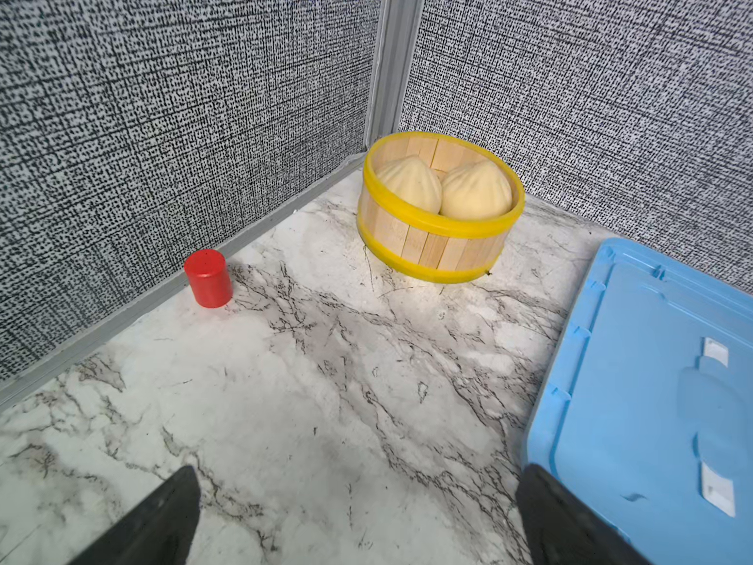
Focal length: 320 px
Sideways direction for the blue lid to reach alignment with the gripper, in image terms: left.
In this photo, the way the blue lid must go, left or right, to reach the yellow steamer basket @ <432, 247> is left.
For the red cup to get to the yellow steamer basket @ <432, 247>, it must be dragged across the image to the right.
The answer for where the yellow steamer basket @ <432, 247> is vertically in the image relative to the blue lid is up.
